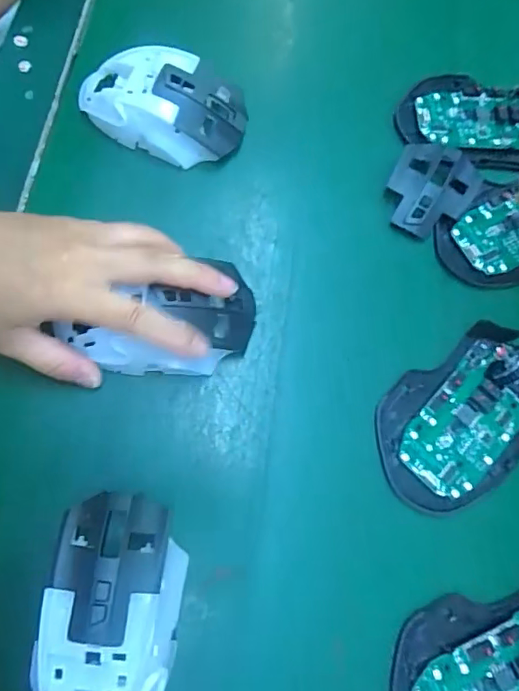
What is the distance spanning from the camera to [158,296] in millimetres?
275

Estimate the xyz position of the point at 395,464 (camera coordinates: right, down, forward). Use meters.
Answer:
(0.075, 0.064, 0.306)

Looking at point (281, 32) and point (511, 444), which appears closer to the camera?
point (511, 444)

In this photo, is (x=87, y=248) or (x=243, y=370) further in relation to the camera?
(x=243, y=370)

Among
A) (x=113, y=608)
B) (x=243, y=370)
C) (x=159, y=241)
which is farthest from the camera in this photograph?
(x=243, y=370)

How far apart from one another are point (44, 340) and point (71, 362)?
1.9 cm

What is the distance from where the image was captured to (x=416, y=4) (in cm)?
40.0

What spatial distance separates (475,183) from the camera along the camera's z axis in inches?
13.66

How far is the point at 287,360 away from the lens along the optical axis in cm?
31.6

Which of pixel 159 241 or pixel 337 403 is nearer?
pixel 159 241

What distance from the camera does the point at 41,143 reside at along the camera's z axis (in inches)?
12.80

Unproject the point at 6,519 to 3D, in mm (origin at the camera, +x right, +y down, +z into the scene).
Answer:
(-149, 100, 296)

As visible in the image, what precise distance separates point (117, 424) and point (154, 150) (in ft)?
0.597

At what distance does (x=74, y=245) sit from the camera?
24.7cm

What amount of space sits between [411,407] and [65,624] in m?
0.212

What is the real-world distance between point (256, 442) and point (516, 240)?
0.701ft

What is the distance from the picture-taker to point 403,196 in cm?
33.9

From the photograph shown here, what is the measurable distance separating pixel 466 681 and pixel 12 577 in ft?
0.794

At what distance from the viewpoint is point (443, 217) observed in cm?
34.0

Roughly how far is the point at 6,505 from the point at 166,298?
0.155 metres

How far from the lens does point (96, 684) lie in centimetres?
23.9

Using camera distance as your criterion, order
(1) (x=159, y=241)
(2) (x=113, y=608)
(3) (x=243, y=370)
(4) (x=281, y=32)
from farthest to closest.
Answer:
1. (4) (x=281, y=32)
2. (3) (x=243, y=370)
3. (1) (x=159, y=241)
4. (2) (x=113, y=608)

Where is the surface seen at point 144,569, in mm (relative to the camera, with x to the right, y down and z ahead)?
(-57, 107, 257)
